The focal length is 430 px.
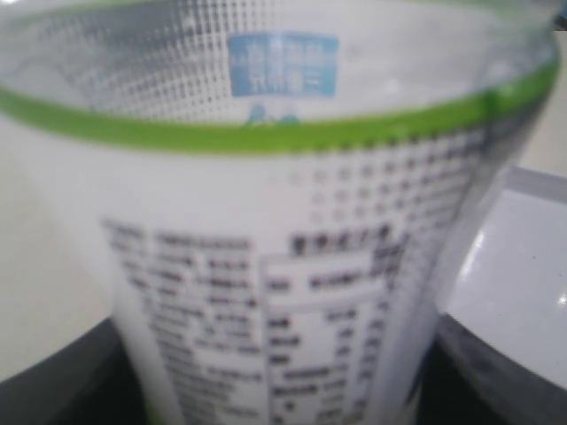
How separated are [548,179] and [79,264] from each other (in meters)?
0.27

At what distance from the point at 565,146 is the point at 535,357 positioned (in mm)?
206

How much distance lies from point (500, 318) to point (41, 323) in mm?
203

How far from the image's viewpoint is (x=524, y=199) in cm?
26.0

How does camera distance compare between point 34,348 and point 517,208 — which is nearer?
point 34,348

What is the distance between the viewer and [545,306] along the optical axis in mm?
192

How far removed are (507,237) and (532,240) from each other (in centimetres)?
1.2

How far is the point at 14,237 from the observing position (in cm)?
25.4

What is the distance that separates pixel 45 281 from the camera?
0.730 ft

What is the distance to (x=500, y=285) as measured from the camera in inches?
8.03

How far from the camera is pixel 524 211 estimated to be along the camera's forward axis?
0.25m

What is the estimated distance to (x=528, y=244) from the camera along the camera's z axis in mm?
227

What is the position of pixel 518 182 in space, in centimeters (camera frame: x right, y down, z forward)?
(14.4, -0.6, 26.7)

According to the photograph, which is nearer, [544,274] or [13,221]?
[544,274]

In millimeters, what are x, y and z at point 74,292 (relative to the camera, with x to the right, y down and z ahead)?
(-101, 49, 214)

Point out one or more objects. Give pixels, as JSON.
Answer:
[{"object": "label", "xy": [283, 266]}]

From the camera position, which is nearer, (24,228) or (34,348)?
(34,348)

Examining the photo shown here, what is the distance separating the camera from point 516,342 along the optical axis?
17.8cm
